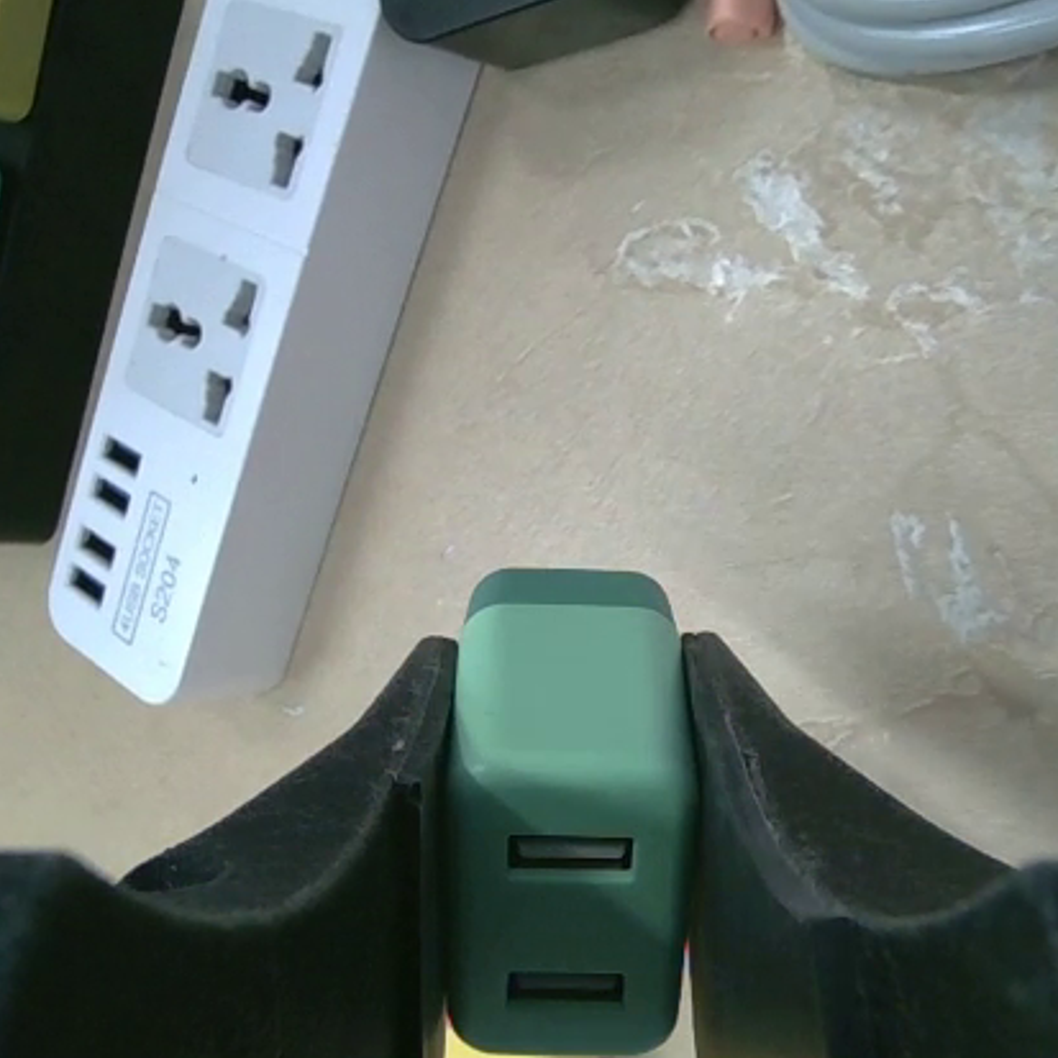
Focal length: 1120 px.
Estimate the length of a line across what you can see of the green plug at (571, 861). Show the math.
Physical size ~ 5.2 cm
Edge pixels: (571, 572), (571, 1054)
Size in the image = 1054 - 572 = 482 px
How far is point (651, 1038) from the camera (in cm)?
11.7
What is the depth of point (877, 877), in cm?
7.2
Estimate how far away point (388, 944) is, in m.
0.077
